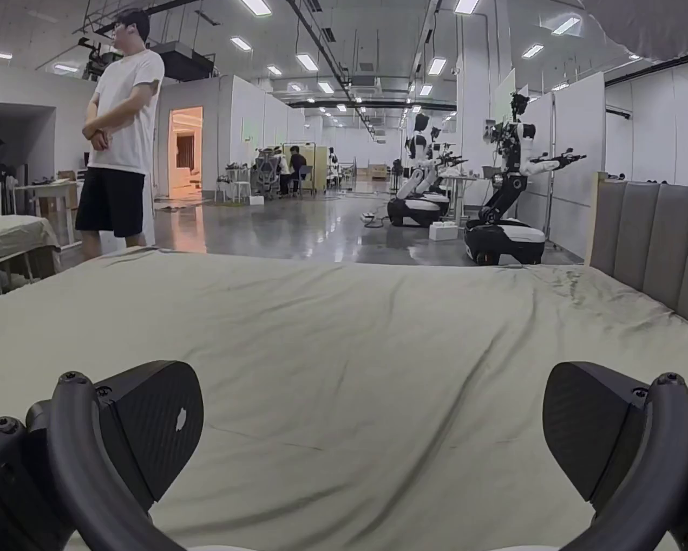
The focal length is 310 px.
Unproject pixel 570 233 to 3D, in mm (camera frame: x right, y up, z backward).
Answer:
(2260, 340, -2515)

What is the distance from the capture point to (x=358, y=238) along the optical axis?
138.32 inches

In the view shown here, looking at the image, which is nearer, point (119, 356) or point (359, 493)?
point (359, 493)

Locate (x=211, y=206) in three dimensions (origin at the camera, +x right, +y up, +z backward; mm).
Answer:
(-2648, 1278, -5688)

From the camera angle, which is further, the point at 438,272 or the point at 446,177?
the point at 446,177

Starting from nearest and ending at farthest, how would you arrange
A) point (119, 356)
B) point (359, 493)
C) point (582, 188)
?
point (359, 493) → point (119, 356) → point (582, 188)

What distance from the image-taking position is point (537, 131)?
2.993 metres

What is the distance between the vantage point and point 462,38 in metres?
4.676

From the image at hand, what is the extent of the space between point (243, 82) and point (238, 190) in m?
3.031

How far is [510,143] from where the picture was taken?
216.7 centimetres

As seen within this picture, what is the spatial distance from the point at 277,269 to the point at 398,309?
1.473 ft

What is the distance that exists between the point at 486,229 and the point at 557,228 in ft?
3.968

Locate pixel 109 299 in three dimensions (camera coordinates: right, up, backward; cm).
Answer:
(-63.4, -9.2, -68.9)

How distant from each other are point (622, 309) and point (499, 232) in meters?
1.824

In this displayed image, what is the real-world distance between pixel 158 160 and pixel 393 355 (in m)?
8.596

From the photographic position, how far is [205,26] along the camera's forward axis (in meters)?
5.830

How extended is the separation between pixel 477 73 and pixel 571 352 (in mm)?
6444

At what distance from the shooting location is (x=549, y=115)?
263.1cm

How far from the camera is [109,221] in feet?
4.628

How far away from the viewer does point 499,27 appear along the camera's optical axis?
14.231 feet

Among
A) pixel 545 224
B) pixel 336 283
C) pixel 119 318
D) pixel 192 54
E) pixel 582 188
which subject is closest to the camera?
pixel 119 318

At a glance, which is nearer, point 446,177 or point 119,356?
point 119,356

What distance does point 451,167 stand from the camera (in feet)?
12.609
